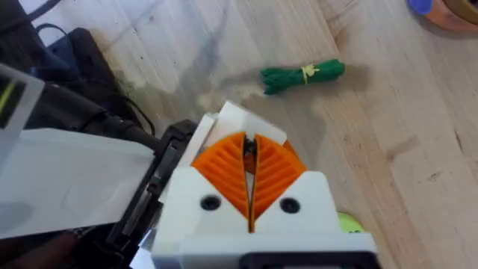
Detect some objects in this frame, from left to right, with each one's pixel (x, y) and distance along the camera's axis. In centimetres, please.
1. green cloth bundle: [276, 80]; 34.4 cm
2. yellow-green round object: [348, 223]; 36.7 cm

